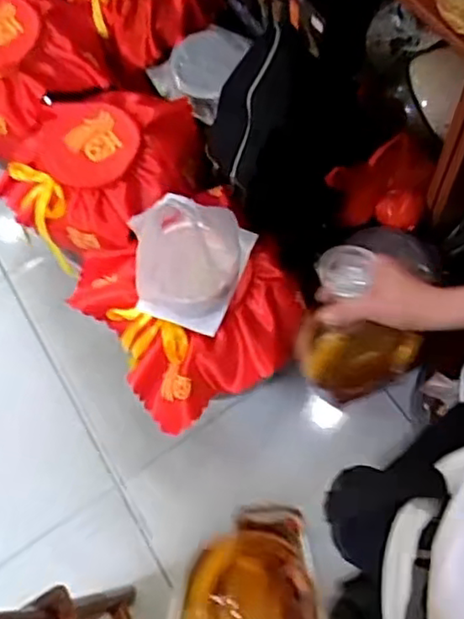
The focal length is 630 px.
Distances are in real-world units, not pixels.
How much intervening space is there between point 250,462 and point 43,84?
2.928 feet

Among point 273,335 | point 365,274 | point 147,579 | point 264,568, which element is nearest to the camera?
point 264,568

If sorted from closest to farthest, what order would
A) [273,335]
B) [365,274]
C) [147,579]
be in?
[365,274] < [273,335] < [147,579]

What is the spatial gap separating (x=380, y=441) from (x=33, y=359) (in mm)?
772

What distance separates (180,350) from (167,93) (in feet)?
1.88

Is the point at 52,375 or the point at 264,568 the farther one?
the point at 52,375

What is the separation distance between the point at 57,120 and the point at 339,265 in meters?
0.85

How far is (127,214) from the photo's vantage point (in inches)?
45.80

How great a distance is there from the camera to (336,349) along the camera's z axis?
626 mm

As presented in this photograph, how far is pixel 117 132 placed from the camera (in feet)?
3.90

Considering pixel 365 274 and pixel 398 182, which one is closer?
pixel 365 274

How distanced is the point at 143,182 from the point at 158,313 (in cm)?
28.4

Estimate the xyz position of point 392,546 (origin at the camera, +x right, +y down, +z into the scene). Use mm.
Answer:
(124, 181, 501)

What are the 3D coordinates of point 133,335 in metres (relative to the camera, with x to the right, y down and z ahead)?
(-0.167, 0.042, 1.099)

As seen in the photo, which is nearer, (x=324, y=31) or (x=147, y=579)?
(x=324, y=31)

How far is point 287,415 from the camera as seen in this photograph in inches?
54.82

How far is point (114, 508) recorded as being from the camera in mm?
1343

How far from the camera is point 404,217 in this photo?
3.700ft

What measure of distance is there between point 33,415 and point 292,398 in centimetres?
53.7

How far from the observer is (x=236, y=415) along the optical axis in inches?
54.17

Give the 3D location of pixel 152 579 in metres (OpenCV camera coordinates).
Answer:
(-0.153, 0.524, 1.323)

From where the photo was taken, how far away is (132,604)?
1.25 metres

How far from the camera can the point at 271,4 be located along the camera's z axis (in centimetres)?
119.4
